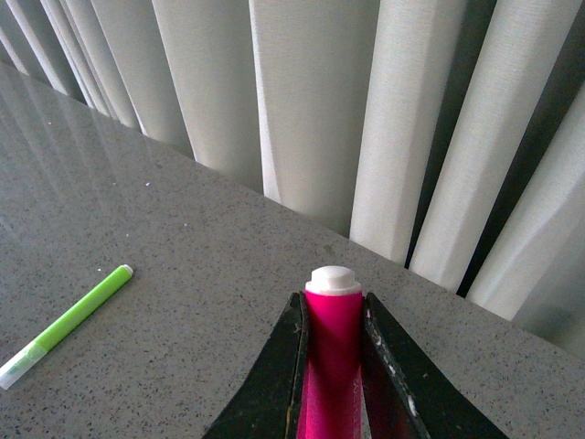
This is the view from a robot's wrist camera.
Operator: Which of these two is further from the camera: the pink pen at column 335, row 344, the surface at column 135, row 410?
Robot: the surface at column 135, row 410
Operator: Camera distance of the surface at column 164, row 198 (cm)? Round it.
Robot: 46 cm
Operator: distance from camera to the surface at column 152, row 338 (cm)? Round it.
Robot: 32 cm
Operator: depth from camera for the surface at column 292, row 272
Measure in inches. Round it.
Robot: 14 in
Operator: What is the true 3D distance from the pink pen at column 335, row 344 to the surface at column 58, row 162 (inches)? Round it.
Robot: 23 in
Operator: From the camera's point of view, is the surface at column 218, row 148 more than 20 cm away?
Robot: yep
